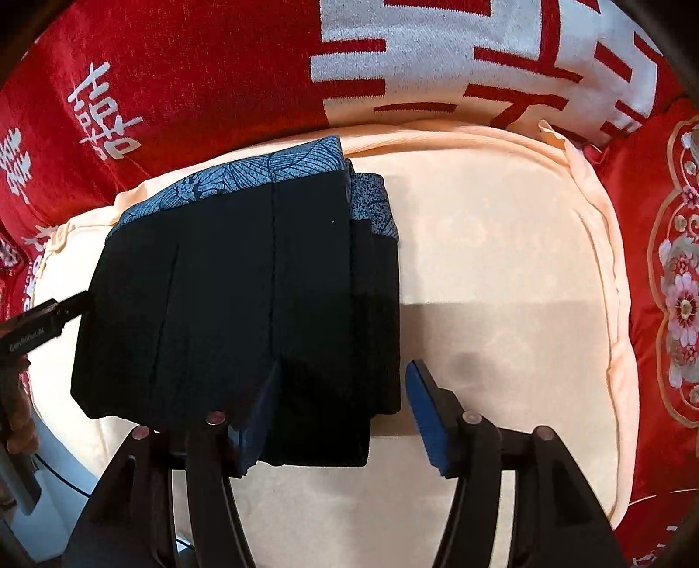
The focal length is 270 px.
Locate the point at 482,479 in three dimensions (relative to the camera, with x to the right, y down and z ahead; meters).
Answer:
(0.035, 0.046, 0.048)

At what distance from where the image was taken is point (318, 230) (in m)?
0.132

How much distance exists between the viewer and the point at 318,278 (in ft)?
0.412

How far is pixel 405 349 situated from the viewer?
177 millimetres

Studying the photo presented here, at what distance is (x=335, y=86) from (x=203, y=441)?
22.8 centimetres

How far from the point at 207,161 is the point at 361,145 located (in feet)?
0.584

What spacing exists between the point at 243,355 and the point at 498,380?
16.6cm

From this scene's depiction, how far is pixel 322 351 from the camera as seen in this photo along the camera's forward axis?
0.117m

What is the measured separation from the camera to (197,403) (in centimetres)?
11.8

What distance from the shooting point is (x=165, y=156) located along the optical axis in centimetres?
23.0

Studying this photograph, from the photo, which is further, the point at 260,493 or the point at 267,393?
the point at 260,493

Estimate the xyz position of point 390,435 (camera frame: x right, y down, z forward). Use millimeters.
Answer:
(32, 94, 161)

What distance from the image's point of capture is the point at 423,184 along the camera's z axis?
0.202 metres

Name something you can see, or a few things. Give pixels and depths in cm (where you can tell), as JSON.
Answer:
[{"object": "cushion", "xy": [502, 271], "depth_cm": 17.6}, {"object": "folded pants", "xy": [244, 297], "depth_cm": 12.9}, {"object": "red embroidered floral cloth", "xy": [673, 306]}]

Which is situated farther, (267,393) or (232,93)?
(232,93)

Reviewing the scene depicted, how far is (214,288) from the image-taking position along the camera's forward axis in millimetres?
134

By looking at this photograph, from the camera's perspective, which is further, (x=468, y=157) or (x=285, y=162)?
(x=468, y=157)

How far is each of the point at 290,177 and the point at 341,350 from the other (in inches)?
3.87
